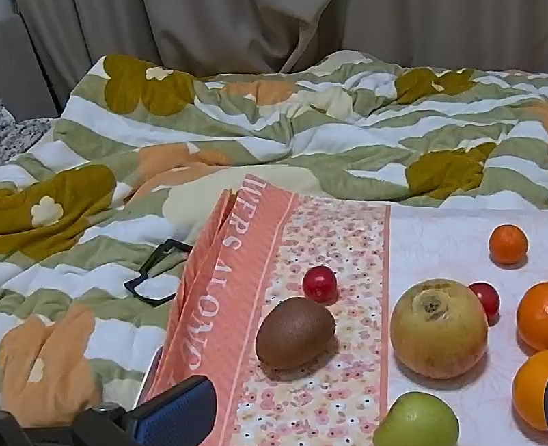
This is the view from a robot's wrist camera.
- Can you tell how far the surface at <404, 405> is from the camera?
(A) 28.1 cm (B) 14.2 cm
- A
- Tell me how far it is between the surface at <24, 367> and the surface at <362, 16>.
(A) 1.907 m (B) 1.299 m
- B
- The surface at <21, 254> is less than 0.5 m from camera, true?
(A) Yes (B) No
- B
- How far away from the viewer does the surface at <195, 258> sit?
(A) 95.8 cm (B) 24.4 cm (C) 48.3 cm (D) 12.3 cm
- C
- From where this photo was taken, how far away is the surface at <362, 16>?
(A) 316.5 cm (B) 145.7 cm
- B
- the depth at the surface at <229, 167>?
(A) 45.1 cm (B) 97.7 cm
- B
